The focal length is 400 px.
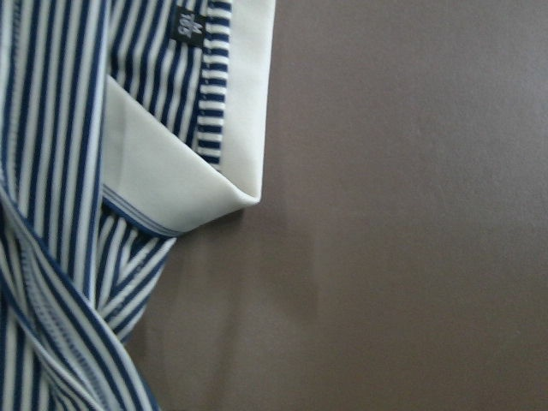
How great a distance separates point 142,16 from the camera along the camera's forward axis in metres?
0.17

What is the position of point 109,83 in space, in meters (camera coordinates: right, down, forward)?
(-0.068, -0.049, 0.161)

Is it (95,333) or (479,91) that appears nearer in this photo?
(95,333)

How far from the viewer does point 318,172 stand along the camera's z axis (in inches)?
7.84

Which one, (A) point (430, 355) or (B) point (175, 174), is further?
(A) point (430, 355)

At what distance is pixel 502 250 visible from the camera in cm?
23.6

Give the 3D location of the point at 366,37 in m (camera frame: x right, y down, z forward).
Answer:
(0.047, -0.086, 0.203)

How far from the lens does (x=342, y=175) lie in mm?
203

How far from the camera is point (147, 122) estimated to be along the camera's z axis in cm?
16.4

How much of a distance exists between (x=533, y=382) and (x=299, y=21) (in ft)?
0.84

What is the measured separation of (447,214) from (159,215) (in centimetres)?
15.6

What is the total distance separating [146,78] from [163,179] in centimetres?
4.4

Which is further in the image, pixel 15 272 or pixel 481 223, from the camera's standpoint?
pixel 481 223

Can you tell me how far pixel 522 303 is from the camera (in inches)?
9.55

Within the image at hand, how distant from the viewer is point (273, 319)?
7.71 inches

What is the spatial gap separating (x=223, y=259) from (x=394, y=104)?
0.393 ft

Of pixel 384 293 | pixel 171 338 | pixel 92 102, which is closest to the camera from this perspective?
pixel 92 102

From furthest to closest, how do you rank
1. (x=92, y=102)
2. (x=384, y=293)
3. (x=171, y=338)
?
(x=384, y=293)
(x=171, y=338)
(x=92, y=102)

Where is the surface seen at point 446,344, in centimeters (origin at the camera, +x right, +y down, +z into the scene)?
(9.9, 8.1, 22.7)

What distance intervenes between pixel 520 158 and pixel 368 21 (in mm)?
124

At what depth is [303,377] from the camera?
20.2 centimetres

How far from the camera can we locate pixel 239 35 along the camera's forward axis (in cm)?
17.5

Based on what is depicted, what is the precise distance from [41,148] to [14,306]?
6.3 cm
